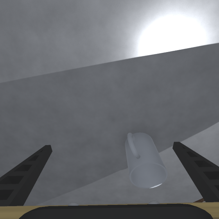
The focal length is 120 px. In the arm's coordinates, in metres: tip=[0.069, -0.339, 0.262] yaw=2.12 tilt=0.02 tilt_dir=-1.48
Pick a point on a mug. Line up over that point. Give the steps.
Mug: at (145, 156)
Spot straight below the gripper: (112, 87)
Error right in the image ≈ 0.069 m
Error up in the image ≈ -0.128 m
Image right, in the arm's axes = (cos(yaw), sin(yaw)) = (cos(2.12), sin(2.12)) = (-0.522, 0.853)
Image up, in the arm's axes = (-sin(yaw), cos(yaw)) = (-0.853, -0.522)
Move = error right × image right + error up × image up = 0.069 × (-0.522, 0.853) + (-0.128) × (-0.853, -0.522) = (0.073, 0.126) m
Goal = tip + move = (0.069, -0.339) + (0.073, 0.126) = (0.142, -0.213) m
Distance to move = √(0.073² + 0.126²) = 0.146 m
Lined up before the move (within 0.02 m)? 0.146 ≥ 0.02, so no
